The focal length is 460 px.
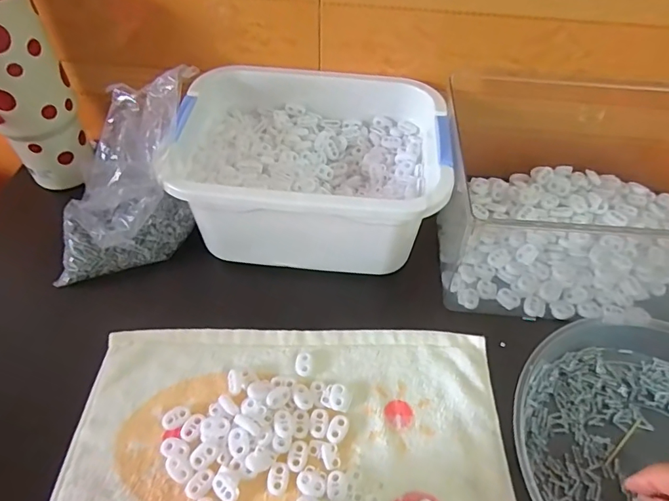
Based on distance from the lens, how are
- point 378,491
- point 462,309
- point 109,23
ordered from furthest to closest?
point 109,23 → point 462,309 → point 378,491

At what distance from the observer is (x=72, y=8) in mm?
481

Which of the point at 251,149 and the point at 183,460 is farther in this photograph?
the point at 251,149

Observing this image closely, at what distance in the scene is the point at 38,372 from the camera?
587 mm

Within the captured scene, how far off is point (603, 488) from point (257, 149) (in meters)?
0.411

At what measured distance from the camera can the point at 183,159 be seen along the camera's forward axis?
1.405ft

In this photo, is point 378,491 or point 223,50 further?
point 223,50

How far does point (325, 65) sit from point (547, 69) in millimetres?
225

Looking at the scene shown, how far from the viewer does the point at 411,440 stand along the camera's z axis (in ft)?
1.188

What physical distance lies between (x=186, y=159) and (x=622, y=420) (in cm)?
44.2

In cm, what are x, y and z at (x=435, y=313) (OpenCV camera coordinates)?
(9.8, 6.1, 44.6)

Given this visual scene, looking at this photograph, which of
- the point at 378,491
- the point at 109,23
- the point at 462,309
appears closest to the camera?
the point at 378,491

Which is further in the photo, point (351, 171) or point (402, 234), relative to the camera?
point (351, 171)

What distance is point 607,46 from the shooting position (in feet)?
1.426

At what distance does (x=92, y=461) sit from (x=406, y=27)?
1.520ft

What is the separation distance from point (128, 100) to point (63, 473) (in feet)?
1.009

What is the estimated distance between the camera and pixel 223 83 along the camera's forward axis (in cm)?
47.7

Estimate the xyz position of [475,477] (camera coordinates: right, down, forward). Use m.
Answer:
(0.106, 0.169, 0.343)

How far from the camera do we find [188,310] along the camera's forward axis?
52.6 centimetres

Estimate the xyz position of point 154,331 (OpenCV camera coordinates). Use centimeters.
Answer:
(-16.3, 7.3, 41.6)

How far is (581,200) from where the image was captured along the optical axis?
492mm

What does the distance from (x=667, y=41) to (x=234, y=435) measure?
51.6cm

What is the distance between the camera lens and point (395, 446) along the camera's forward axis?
1.180 ft
